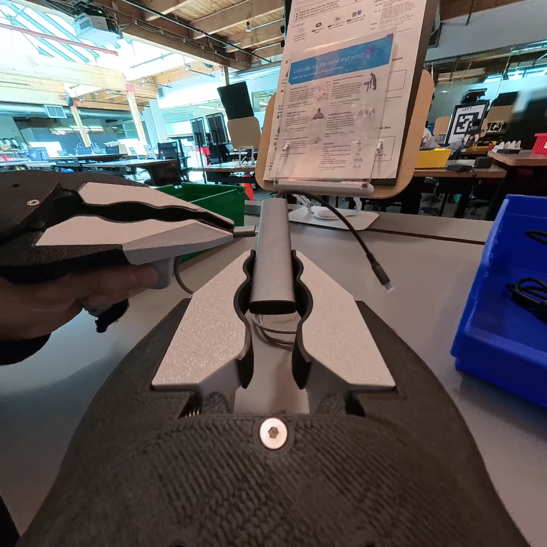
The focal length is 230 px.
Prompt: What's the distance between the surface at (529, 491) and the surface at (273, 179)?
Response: As the crow flies, the surface at (529, 491) to the surface at (273, 179) is 54.6 centimetres.

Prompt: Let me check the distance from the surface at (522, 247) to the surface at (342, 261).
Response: Straight-line distance, the surface at (522, 247) to the surface at (342, 261): 25.1 centimetres.

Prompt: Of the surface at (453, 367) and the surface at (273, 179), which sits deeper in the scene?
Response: Seen from the camera, of the surface at (453, 367) and the surface at (273, 179) the further one is the surface at (273, 179).

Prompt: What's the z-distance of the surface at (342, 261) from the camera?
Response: In this image, the depth of the surface at (342, 261) is roughly 39.6 centimetres.

